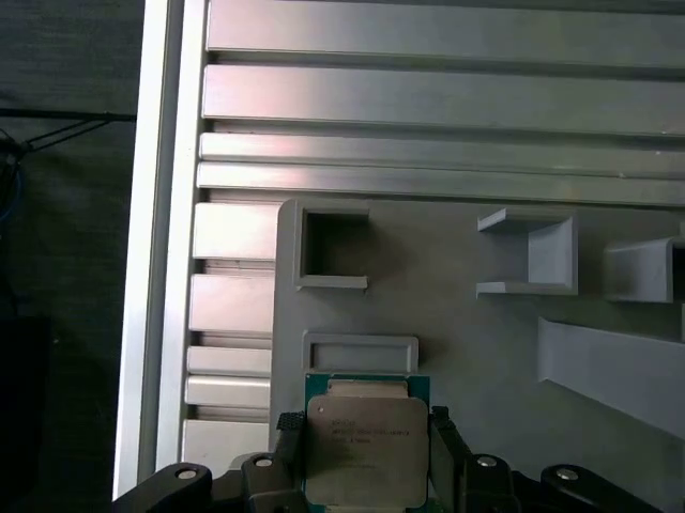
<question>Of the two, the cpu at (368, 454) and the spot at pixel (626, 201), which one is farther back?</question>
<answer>spot at pixel (626, 201)</answer>
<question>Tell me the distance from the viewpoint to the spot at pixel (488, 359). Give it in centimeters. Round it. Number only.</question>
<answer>22</answer>
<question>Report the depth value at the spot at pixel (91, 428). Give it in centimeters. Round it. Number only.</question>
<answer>106</answer>
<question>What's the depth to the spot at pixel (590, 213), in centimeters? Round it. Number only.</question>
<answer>23</answer>
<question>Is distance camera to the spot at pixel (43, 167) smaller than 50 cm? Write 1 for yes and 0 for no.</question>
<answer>0</answer>
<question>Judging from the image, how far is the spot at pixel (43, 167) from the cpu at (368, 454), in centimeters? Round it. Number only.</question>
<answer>129</answer>
